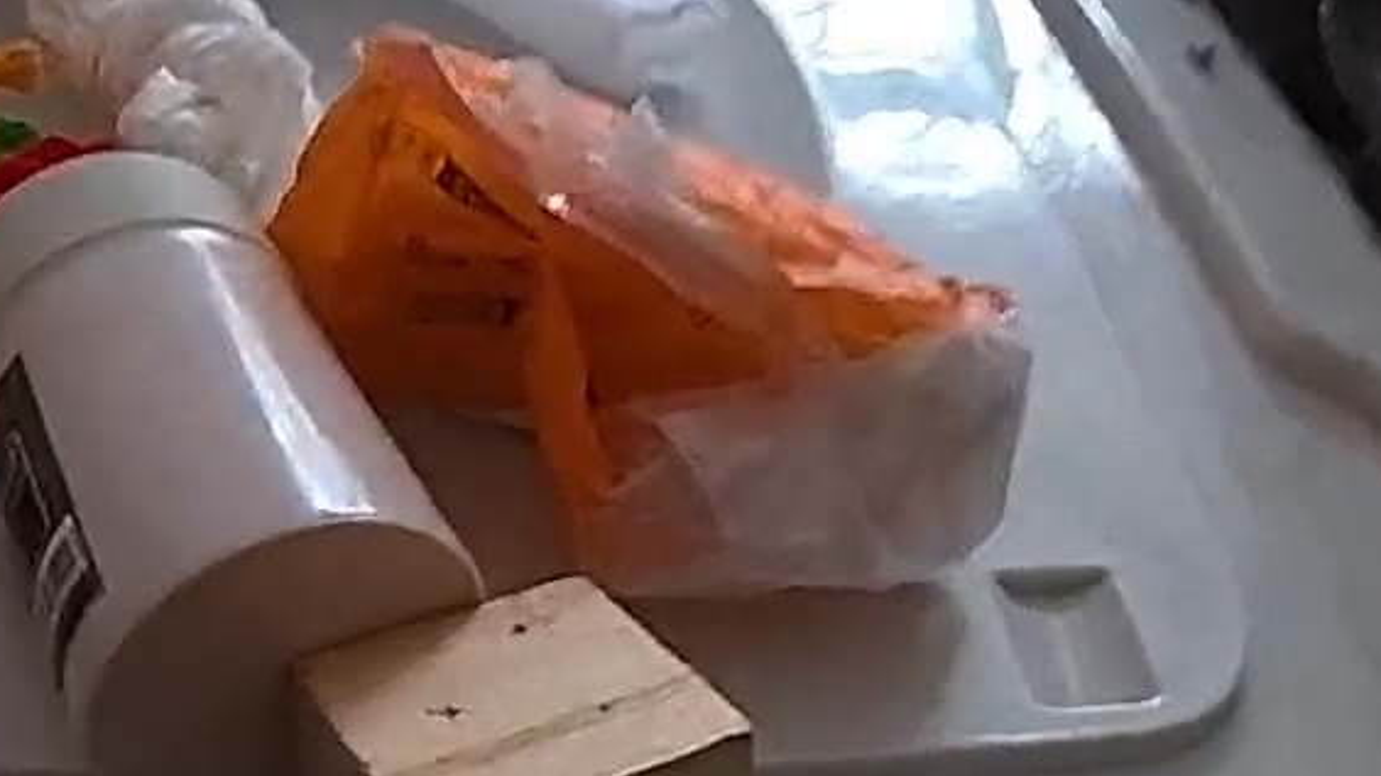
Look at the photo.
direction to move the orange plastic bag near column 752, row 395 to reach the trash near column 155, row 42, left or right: left
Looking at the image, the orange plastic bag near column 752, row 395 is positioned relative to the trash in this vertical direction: down.
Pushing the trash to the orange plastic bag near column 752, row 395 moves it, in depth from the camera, closer
